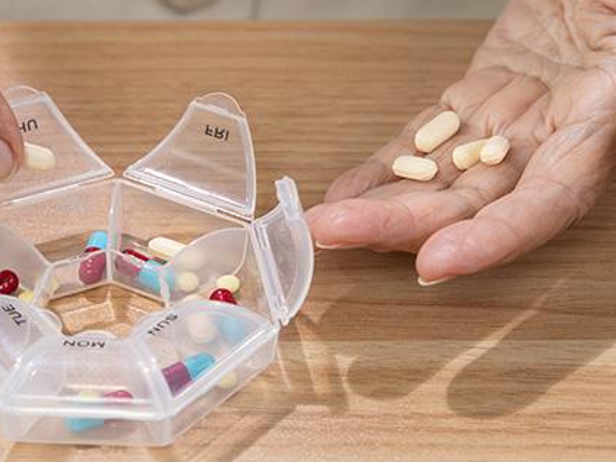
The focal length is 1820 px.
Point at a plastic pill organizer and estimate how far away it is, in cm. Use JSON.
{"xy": [69, 263], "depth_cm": 47.9}
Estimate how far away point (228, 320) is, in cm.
44.5
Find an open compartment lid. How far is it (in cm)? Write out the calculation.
Pixel: (284, 253)
Edge pixels: (283, 177), (284, 325)
Size in the image = sqrt((284 - 283)^2 + (325 - 177)^2) = 148 px
Real size ≈ 3.7 cm
Distance = focal length * real size / size in the image = 1820 * 3.7 / 148 = 45.5 cm
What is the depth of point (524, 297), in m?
0.469
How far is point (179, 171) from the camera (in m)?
0.501
